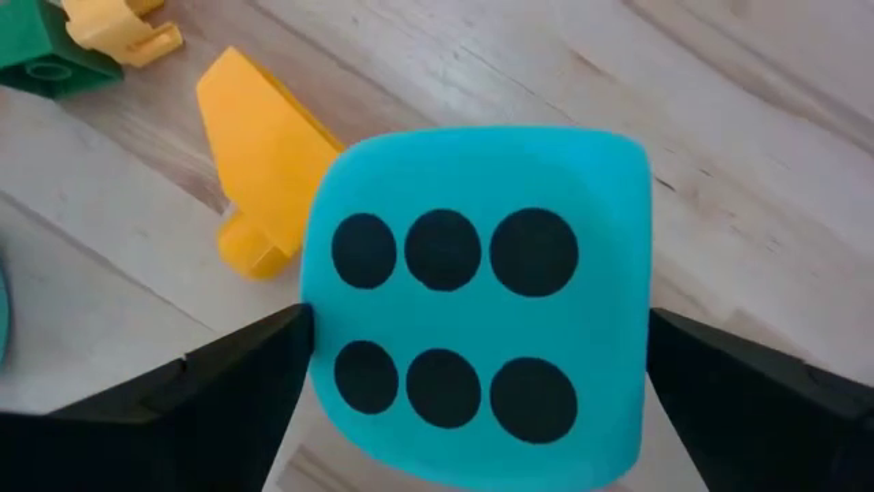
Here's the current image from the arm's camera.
<question>Should the TCP slide left or right to align with the yellow brick at (266, 151)? Answer in a sentence.</question>
<answer>I'd say left.</answer>
<question>So is the green brick at (47, 62) left of the fingers, or right of them? Tell me briefly.</question>
<answer>From what I can see, left.</answer>
<question>my fingertips and the turquoise die: how far apart? Tell me briefly.</question>
<answer>Estimated at 15 millimeters.</answer>
<question>How far ahead, along the approach direction, is the yellow brick at (266, 151) from the gripper fingers? Tell me briefly.</question>
<answer>Something like 52 millimeters.</answer>
<question>Distance the end effector must still advance to draw level with the green brick at (47, 62)? Tell me briefly.</question>
<answer>Around 72 millimeters forward.</answer>
